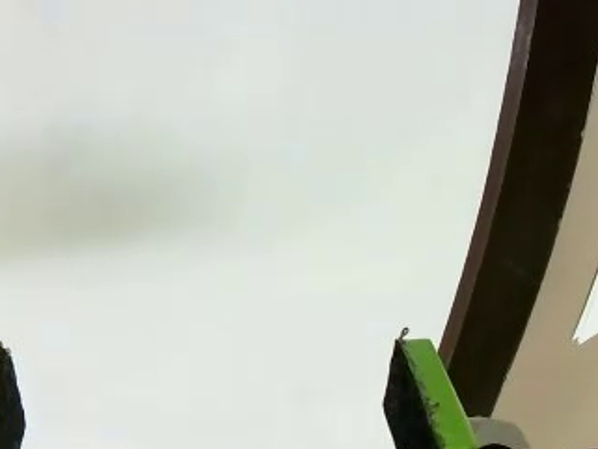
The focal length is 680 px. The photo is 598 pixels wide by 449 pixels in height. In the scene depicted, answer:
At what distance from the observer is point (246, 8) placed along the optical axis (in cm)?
18.4

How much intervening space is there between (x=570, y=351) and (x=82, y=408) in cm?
35.4

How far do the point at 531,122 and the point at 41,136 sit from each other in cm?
20.7

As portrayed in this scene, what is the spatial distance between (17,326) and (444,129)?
0.557ft

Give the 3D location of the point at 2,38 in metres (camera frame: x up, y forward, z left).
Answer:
(0.045, 0.147, 0.071)

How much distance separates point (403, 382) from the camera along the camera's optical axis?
133 mm

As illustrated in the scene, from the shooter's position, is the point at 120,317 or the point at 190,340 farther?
the point at 190,340

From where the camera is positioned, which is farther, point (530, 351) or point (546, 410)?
point (546, 410)

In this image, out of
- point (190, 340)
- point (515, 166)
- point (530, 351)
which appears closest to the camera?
point (190, 340)

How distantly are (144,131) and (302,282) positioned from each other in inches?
3.62

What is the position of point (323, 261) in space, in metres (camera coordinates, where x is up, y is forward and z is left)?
(-0.014, 0.248, -0.009)

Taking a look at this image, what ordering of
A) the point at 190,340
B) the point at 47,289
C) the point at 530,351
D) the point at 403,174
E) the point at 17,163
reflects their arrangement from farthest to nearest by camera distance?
the point at 530,351 → the point at 403,174 → the point at 190,340 → the point at 47,289 → the point at 17,163

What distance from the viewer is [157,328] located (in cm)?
21.7

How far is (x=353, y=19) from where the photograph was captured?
0.680 ft

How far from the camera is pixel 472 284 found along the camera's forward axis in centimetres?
31.6

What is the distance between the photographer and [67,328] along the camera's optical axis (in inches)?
7.70

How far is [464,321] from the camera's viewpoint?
1.074 ft

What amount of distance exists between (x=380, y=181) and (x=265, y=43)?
0.077 meters

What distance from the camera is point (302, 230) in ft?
0.769

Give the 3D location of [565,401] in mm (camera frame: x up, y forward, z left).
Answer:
(-140, 489, -211)

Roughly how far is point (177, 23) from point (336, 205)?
0.093 meters

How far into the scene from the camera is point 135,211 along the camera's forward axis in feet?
0.628

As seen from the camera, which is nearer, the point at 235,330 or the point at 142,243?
the point at 142,243
